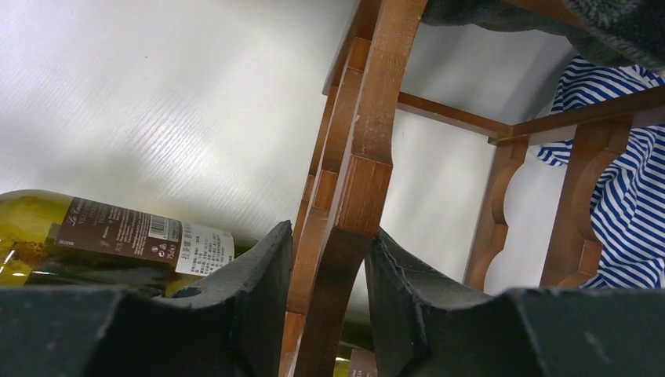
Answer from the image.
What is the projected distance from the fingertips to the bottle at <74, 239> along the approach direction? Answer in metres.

0.039 m ahead.

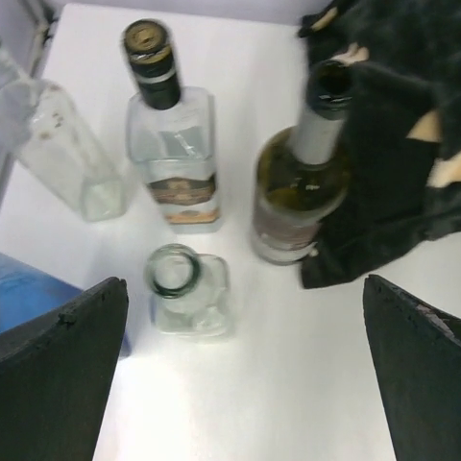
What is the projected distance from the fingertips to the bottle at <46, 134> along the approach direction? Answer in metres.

0.176 m ahead.

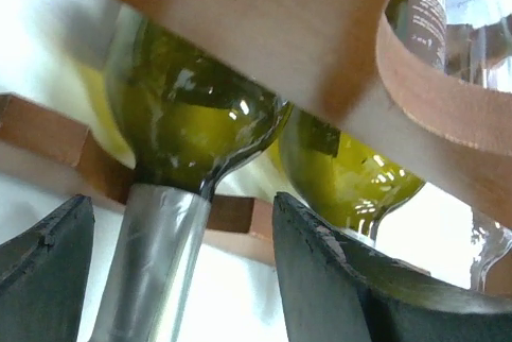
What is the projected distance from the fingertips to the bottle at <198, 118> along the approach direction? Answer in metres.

0.017 m ahead.

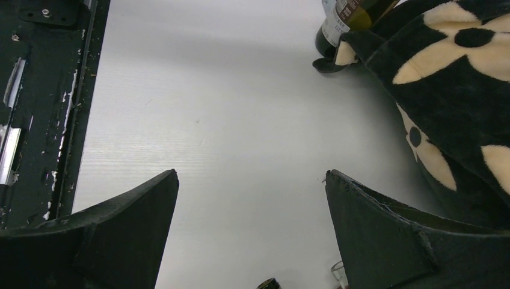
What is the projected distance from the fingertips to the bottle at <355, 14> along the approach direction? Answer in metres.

0.312 m ahead.

